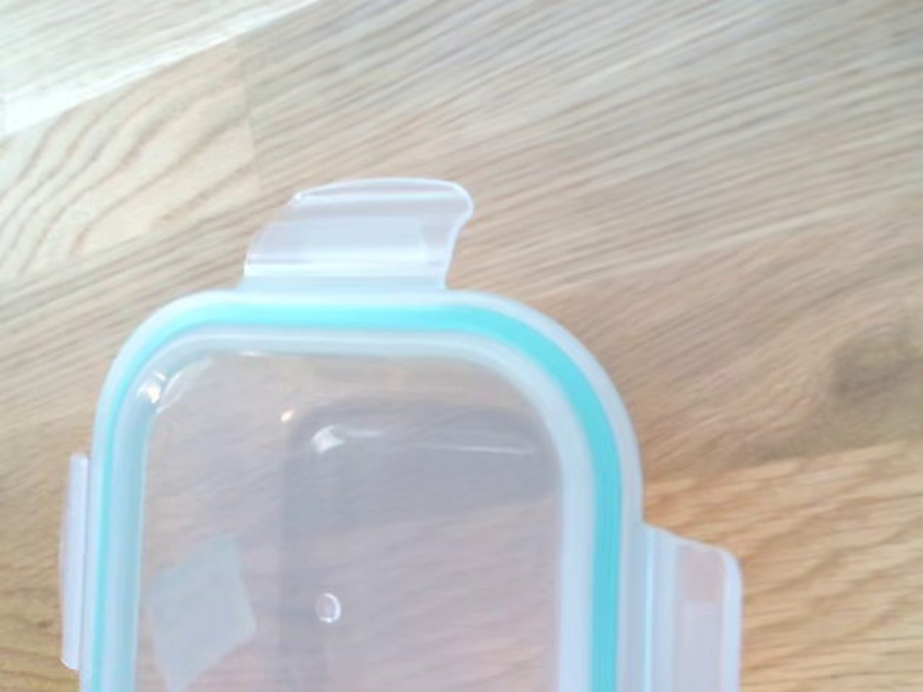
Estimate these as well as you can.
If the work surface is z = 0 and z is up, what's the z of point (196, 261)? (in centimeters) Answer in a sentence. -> Its height is 0.0 centimeters.
